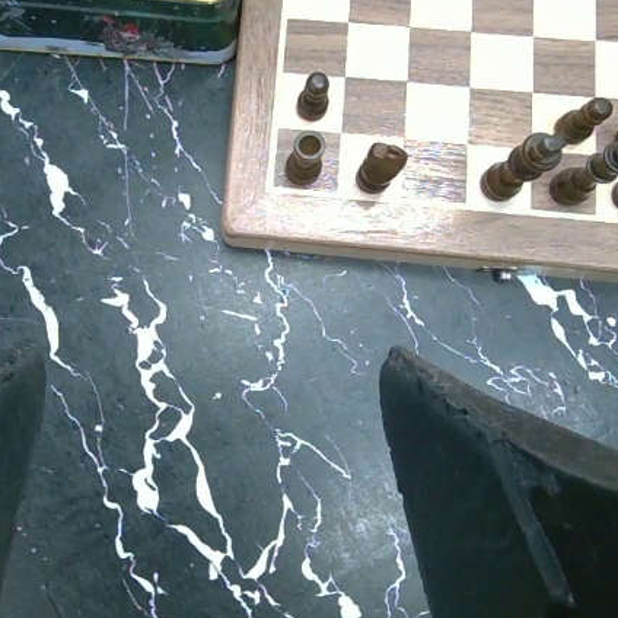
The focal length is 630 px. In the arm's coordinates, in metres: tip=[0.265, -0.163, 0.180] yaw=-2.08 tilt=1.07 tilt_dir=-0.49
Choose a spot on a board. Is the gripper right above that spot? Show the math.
Board: pixel (456, 59)
Where the gripper would land: (222, 383)
Error right in the image ≈ 0.116 m
Error up in the image ≈ 0.157 m
Image right, in the arm's axes = (cos(yaw), sin(yaw)) = (cos(-2.08), sin(-2.08)) = (-0.487, -0.873)
Image up, in the arm's axes = (-sin(yaw), cos(yaw)) = (0.873, -0.487)
Move = error right * image right + error up * image up = 0.116 * (-0.487, -0.873) + 0.157 * (0.873, -0.487) = (0.081, -0.178) m
Goal = tip + move = (0.265, -0.163) + (0.081, -0.178) = (0.346, -0.341) m
Distance to move = sqrt(0.081^2 + (-0.178)^2) = 0.196 m
Lined up (within 0.02 m)? 0.196 >= 0.02, so no
